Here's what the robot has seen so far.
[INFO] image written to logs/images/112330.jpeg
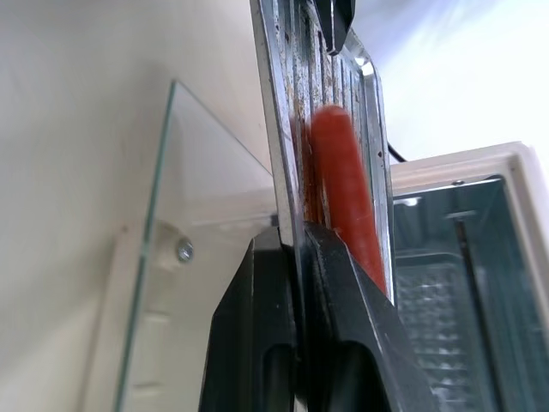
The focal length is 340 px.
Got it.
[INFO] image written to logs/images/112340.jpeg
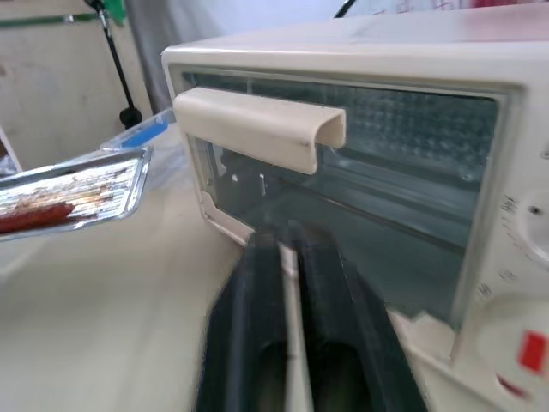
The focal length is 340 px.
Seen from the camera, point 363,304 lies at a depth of 6 centimetres.
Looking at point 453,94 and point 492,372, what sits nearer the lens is point 453,94.
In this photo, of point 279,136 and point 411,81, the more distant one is point 279,136.
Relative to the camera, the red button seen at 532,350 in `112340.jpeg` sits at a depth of 15 centimetres.
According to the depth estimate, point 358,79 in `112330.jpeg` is 19 centimetres from the camera.
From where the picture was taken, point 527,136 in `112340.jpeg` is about 13 centimetres away.
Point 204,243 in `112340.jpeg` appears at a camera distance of 39 centimetres.
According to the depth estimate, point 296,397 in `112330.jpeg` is 7 centimetres from the camera.
